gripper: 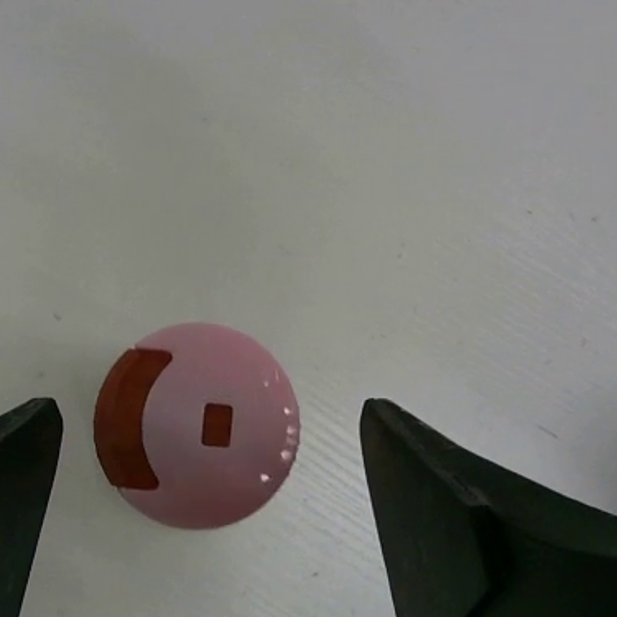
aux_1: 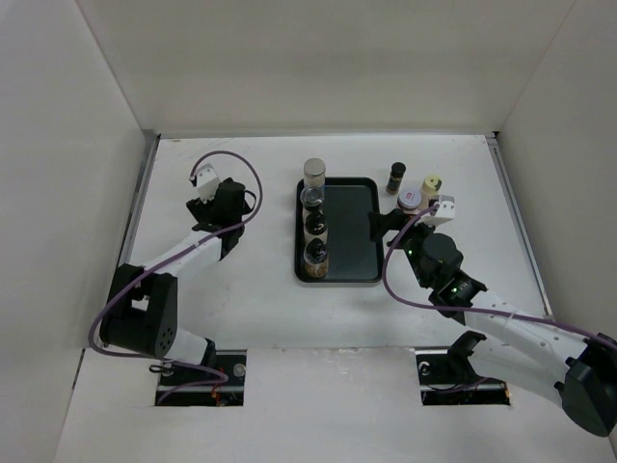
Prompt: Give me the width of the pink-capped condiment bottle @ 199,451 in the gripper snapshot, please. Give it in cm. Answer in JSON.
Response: {"result_cm": 4.6}

